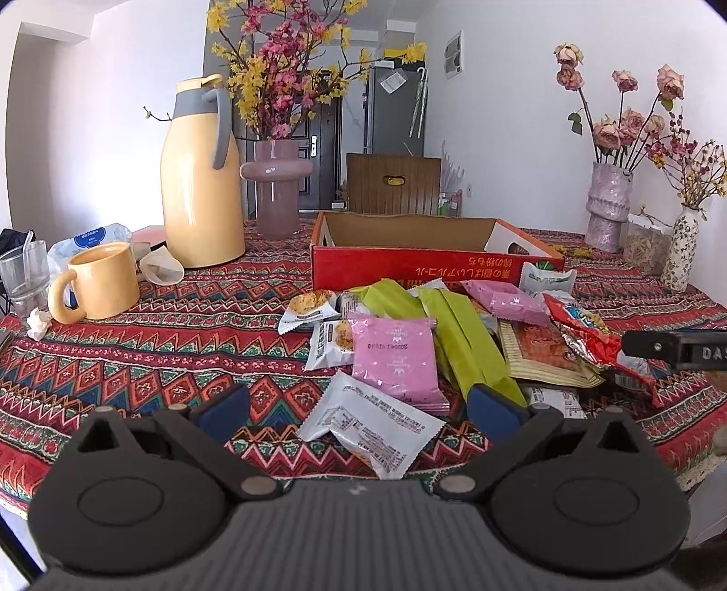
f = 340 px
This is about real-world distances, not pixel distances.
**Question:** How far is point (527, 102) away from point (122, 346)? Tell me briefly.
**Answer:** It's about 169.4 cm.

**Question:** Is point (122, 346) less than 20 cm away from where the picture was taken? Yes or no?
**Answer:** No

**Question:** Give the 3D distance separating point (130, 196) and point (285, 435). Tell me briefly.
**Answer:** Approximately 301.9 cm.

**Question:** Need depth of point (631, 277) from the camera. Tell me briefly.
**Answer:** Maybe 55.3 cm.

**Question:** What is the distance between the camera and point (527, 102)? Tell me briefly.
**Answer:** Depth: 122.9 cm.

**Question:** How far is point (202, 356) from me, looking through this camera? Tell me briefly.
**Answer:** The depth is 29.0 cm.

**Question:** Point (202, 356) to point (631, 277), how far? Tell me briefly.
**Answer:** It comes to 77.9 cm.

